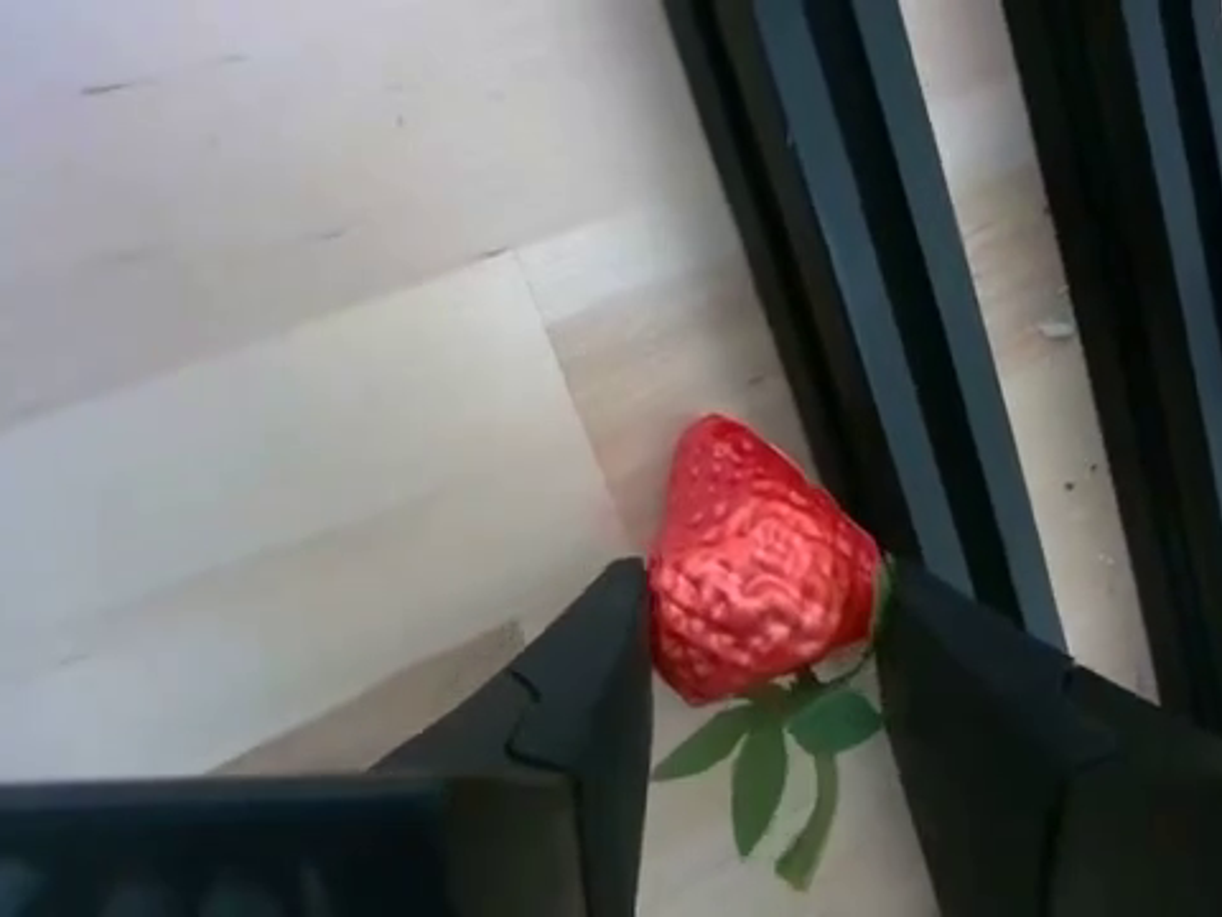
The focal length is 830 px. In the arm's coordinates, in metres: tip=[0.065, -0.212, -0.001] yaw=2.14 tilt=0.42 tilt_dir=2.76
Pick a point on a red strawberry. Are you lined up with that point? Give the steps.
Red strawberry: pixel (759, 574)
Where the gripper would land: (786, 598)
Error right in the image ≈ -0.010 m
Error up in the image ≈ 0.007 m
Image right, in the arm's axes = (cos(yaw), sin(yaw)) = (cos(2.14), sin(2.14)) = (-0.539, 0.842)
Image up, in the arm's axes = (-sin(yaw), cos(yaw)) = (-0.842, -0.539)
Move = error right × image right + error up × image up = -0.010 × (-0.539, 0.842) + 0.007 × (-0.842, -0.539) = (-0.001, -0.012) m
Goal = tip + move = (0.065, -0.212) + (-0.001, -0.012) = (0.064, -0.224) m
Length of the move = √((-0.001)² + (-0.012)²) = 0.012 m
Lined up (within 0.02 m)? 0.012 < 0.02, so yes
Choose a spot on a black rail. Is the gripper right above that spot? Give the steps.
Black rail: pixel (915, 332)
Where the gripper would land: (786, 598)
Error right in the image ≈ 0.014 m
Error up in the image ≈ 0.034 m
Image right, in the arm's axes = (cos(yaw), sin(yaw)) = (cos(2.14), sin(2.14)) = (-0.539, 0.842)
Image up, in the arm's axes = (-sin(yaw), cos(yaw)) = (-0.842, -0.539)
Move = error right × image right + error up × image up = 0.014 × (-0.539, 0.842) + 0.034 × (-0.842, -0.539) = (-0.036, -0.007) m
Goal = tip + move = (0.065, -0.212) + (-0.036, -0.007) = (0.029, -0.219) m
Length of the move = √((-0.036)² + (-0.007)²) = 0.037 m
Lined up (within 0.02 m)? 0.037 ≥ 0.02, so no
